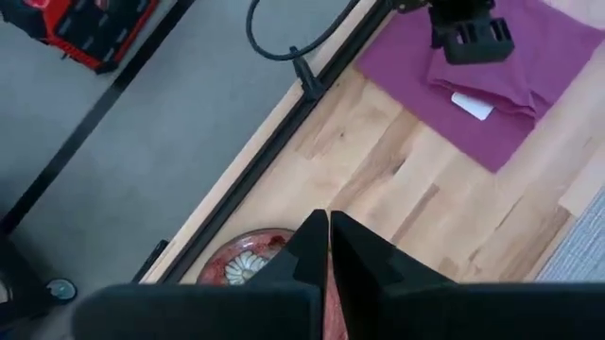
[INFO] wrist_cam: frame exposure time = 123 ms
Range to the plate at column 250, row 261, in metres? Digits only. 0.39
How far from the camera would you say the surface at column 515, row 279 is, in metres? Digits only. 0.37
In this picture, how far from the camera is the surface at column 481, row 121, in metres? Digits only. 0.39
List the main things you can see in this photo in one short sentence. There is a wooden tabletop with a black strip along its edge, a folded purple cloth with a white tag, a red patterned plate, a black cable, a grey ribbed cloth or mat, a red and black object on the grey floor, and dark gripper fingers.
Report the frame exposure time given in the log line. 123 ms
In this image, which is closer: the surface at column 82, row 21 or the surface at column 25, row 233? surface at column 82, row 21
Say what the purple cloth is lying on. The light wooden tabletop
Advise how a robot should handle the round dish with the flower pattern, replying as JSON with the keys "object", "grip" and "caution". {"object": "round dish with flower pattern", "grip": "hold it gently by the rim", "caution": "keep it level and avoid knocking it, as it may be breakable"}
